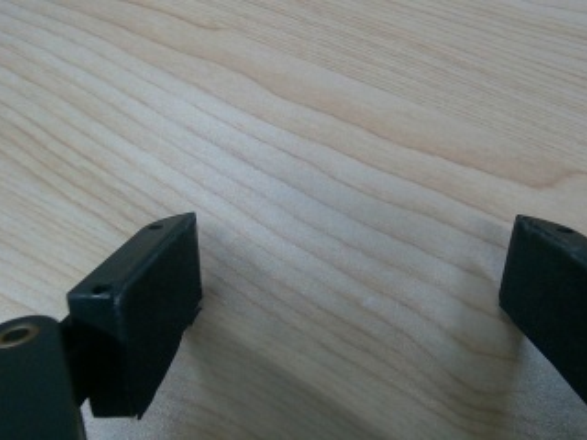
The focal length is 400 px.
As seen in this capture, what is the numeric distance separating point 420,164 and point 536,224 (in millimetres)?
46

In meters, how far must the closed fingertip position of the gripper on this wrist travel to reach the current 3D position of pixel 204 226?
0.04

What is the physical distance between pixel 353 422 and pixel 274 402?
0.02 metres

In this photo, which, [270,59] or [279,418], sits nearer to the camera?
[279,418]

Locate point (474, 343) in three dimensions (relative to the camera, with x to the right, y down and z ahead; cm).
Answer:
(4.5, 3.1, 9.7)

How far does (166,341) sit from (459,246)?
7.9 centimetres

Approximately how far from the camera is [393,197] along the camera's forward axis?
4.62 inches

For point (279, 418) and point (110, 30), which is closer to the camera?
point (279, 418)

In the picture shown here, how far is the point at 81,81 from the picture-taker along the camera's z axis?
14.5cm

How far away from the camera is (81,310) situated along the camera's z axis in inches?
2.49

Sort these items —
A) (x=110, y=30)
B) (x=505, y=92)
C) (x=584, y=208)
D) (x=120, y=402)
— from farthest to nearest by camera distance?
(x=110, y=30) → (x=505, y=92) → (x=584, y=208) → (x=120, y=402)

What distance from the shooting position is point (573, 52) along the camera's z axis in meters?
0.14

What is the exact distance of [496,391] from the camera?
0.09 m

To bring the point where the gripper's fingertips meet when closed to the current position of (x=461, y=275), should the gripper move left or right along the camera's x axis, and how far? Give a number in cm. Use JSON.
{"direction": "right", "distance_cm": 3.1}

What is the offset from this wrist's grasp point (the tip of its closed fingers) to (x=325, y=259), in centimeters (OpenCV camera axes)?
(-0.5, 0.2, -0.3)

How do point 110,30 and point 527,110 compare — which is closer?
point 527,110

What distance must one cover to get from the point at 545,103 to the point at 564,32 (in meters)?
0.04

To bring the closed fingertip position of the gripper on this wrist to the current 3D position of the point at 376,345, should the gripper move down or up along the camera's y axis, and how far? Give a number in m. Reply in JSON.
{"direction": "down", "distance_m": 0.023}

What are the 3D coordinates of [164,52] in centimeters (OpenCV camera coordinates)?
(-4.8, -6.3, 15.1)

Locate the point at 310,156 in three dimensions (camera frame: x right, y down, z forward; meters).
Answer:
(0.006, -0.020, 0.125)

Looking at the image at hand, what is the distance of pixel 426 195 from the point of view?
0.384 feet

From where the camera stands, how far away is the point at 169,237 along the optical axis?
0.265ft

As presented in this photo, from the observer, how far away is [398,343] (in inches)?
3.87

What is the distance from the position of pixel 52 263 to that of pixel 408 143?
0.363ft

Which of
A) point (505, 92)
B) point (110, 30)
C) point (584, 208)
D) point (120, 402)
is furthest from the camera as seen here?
point (110, 30)

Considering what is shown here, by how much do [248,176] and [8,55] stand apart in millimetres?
110

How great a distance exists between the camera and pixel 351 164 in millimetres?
123
